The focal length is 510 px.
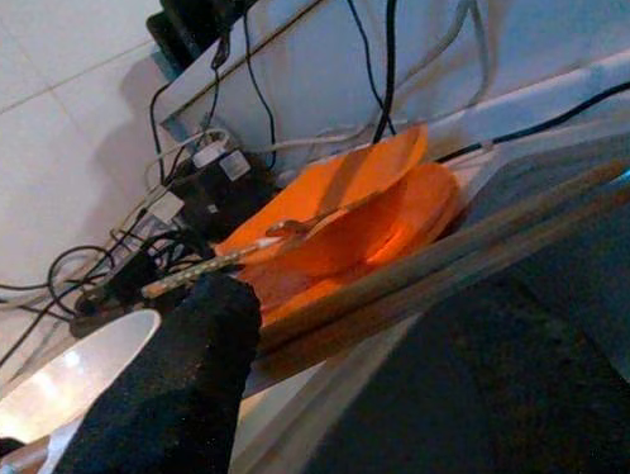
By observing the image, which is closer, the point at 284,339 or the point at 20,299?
the point at 284,339

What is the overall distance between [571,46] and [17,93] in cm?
76.9

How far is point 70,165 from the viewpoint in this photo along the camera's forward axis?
32.38 inches

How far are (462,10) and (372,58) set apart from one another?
5.18 inches

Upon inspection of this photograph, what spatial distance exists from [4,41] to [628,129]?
845 millimetres

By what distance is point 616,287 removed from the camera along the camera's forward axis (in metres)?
0.326

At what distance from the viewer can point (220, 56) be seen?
509mm

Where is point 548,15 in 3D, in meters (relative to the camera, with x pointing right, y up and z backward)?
(0.175, 0.165, -0.379)

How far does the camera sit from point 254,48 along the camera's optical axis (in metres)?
0.616

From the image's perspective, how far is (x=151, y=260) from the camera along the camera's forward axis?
0.626m

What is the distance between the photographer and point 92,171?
2.757 feet

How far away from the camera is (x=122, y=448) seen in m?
0.060

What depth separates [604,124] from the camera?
36.5 cm

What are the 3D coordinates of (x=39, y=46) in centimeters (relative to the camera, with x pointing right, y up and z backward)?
(-43.1, 29.8, -81.1)

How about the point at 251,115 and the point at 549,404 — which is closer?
the point at 549,404

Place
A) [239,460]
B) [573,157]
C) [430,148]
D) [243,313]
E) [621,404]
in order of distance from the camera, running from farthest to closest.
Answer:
[430,148] → [573,157] → [239,460] → [243,313] → [621,404]

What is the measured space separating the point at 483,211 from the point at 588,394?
311 mm
